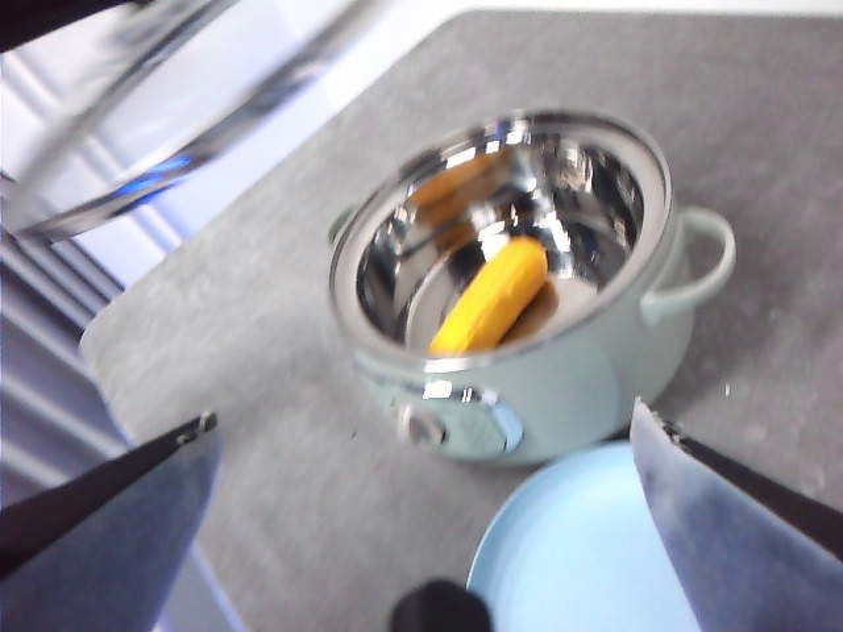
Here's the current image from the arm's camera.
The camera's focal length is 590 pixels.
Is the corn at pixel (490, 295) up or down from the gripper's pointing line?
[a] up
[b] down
[b] down
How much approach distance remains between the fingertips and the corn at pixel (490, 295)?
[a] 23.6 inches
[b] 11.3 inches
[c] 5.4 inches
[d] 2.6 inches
[b] 11.3 inches
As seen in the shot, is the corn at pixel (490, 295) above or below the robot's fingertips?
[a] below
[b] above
[b] above
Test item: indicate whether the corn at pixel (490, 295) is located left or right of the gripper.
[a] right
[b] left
[a] right
